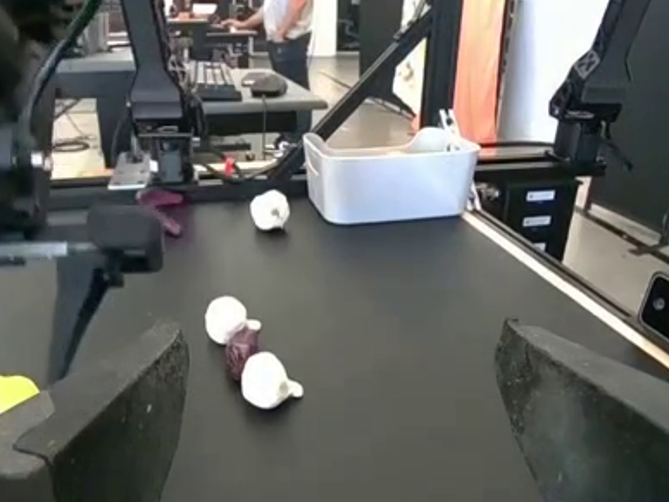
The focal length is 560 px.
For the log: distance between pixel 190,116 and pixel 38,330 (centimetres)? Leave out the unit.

36.1

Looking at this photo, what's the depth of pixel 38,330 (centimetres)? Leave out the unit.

42.7

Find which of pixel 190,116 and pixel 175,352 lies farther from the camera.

pixel 190,116

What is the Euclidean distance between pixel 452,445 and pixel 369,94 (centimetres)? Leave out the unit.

52.1

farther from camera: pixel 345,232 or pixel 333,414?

pixel 345,232

